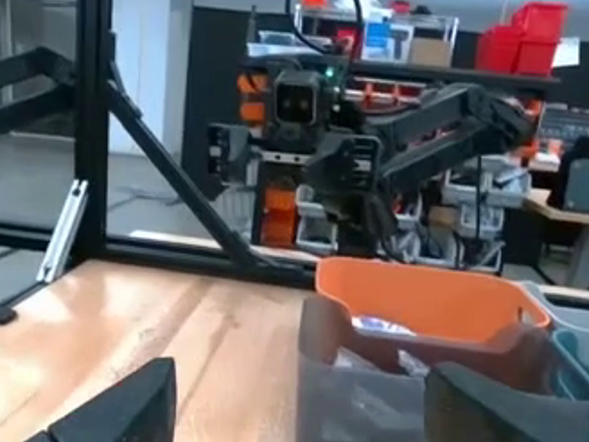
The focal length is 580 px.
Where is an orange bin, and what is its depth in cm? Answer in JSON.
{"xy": [455, 306], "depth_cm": 61.5}
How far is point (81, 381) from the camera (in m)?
0.484
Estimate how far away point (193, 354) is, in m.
0.551
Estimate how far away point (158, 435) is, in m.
0.091
